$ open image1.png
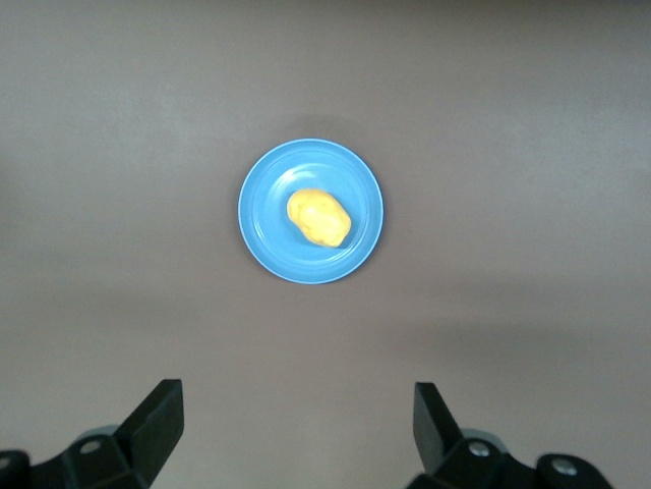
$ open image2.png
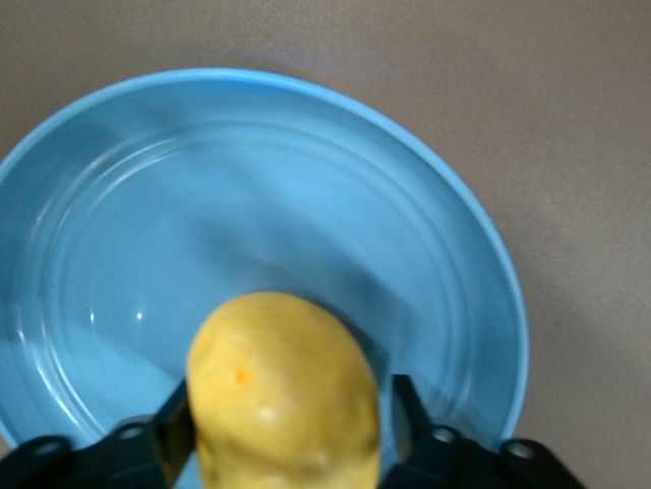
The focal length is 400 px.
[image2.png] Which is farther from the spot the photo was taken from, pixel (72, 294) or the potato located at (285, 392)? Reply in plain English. Pixel (72, 294), it's more distant.
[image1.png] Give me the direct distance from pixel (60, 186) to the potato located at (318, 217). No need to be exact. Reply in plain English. Close to 0.38 metres.
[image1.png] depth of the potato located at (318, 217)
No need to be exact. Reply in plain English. Depth: 0.52 metres.
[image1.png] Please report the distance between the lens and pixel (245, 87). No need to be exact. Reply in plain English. The camera is 0.54 metres from pixel (245, 87).
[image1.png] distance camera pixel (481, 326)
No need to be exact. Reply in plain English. 0.57 metres, roughly.
